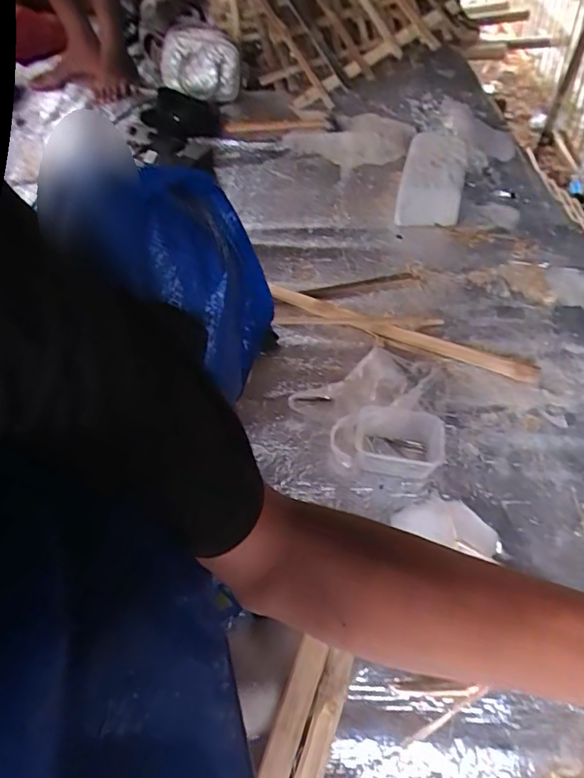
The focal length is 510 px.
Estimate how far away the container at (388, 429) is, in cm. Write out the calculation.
Edges: (330, 431), (445, 451)
True size ≈ 14.6 cm
Apparent size = sqrt((445 - 330)^2 + (451 - 431)^2) = 117 px
Distance from the camera = focal length * true size / apparent size = 510 * 14.6 / 117 = 63.6 cm
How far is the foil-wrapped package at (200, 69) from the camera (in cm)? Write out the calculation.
Edges: (160, 64), (241, 64)
True size ≈ 21.0 cm
Apparent size = 241 - 160 = 81 px
Distance from the camera = focal length * true size / apparent size = 510 * 21.0 / 81 = 132.2 cm
